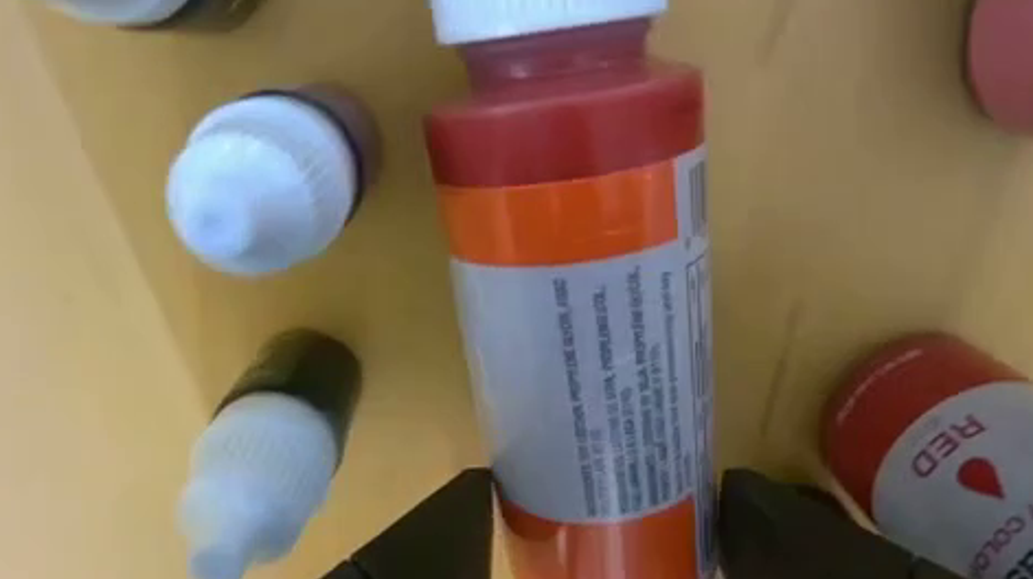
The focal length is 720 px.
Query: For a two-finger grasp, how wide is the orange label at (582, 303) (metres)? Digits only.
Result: 0.028
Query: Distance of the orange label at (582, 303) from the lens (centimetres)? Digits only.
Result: 7.7
